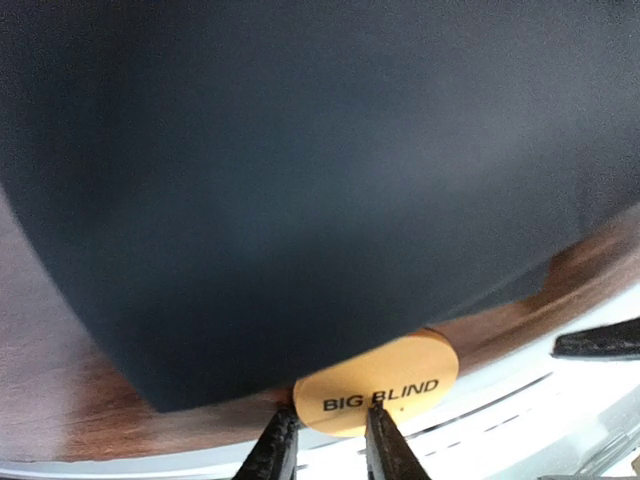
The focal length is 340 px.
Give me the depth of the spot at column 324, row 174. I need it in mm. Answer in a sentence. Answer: The spot at column 324, row 174 has a depth from the camera of 41 mm.
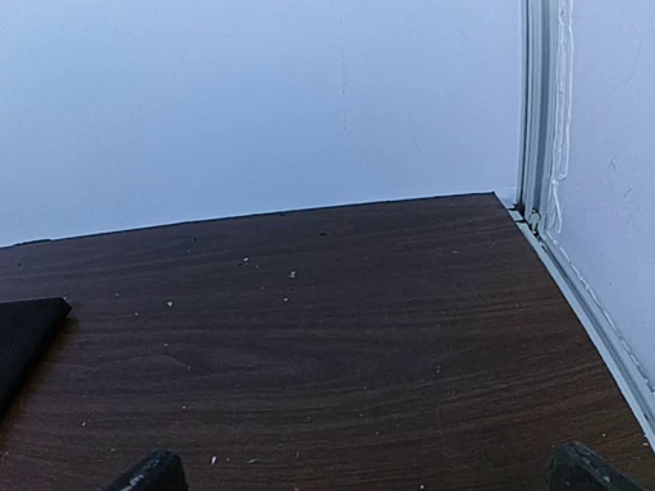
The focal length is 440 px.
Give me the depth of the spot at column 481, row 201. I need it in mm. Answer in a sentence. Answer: The spot at column 481, row 201 has a depth from the camera of 453 mm.
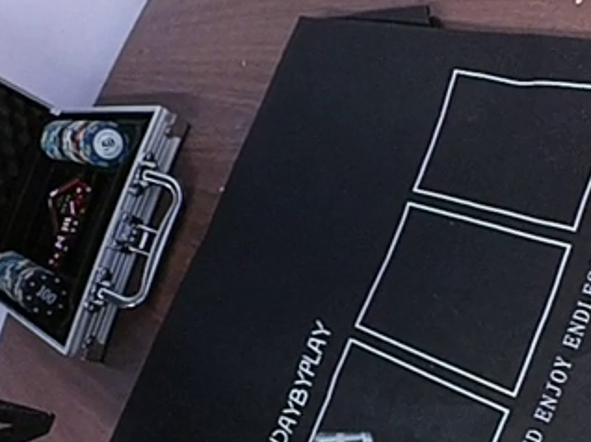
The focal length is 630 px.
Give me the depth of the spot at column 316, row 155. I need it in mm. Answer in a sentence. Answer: The spot at column 316, row 155 has a depth from the camera of 377 mm.
